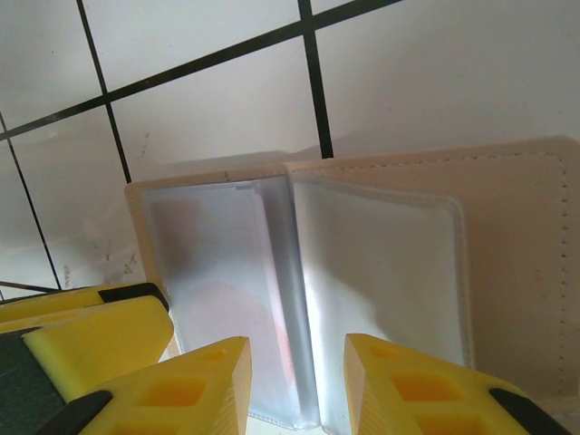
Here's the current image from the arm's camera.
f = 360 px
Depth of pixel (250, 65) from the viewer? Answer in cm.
Looks like 11.4 centimetres.
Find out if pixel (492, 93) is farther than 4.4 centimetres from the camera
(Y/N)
Y
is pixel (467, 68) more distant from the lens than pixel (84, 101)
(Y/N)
N
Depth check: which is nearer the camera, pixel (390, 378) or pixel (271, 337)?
Pixel (390, 378) is closer to the camera.
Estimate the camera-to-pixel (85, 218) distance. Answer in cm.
Its depth is about 18.9 centimetres.
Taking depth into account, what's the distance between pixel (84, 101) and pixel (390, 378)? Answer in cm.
Straight line: 16.9 centimetres.
